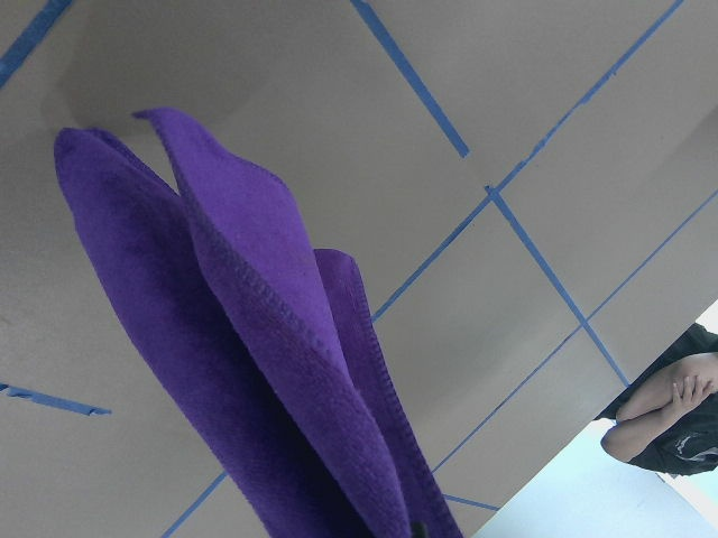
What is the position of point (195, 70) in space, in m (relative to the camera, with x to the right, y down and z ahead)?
(-0.108, -0.134, 0.344)

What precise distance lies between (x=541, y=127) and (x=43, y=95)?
0.45 m

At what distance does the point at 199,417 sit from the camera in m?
0.21

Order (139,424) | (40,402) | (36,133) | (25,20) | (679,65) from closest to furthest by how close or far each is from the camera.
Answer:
(25,20) → (36,133) → (40,402) → (139,424) → (679,65)

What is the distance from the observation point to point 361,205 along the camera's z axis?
1.576ft

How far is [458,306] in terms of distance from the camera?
2.124 ft

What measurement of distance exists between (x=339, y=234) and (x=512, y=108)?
208mm

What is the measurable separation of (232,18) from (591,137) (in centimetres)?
42.9

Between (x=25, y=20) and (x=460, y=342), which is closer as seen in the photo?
(x=25, y=20)

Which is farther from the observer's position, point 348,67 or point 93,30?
point 348,67

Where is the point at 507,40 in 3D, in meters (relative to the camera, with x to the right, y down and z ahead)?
(0.130, -0.203, 0.457)

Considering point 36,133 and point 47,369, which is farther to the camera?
point 47,369

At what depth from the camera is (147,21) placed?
0.32 metres

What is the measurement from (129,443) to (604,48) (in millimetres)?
608

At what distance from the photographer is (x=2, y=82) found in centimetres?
29.7

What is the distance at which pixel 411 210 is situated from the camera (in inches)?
20.27

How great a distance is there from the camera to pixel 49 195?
0.34 metres

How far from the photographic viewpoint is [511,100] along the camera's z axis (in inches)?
19.63

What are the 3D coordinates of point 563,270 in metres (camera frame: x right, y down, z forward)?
(0.283, -0.002, 0.725)

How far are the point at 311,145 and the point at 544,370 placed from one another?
0.64 metres

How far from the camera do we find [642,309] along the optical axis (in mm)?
944

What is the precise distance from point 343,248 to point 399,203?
69 mm

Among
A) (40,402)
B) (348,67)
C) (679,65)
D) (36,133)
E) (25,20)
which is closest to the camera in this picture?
(25,20)
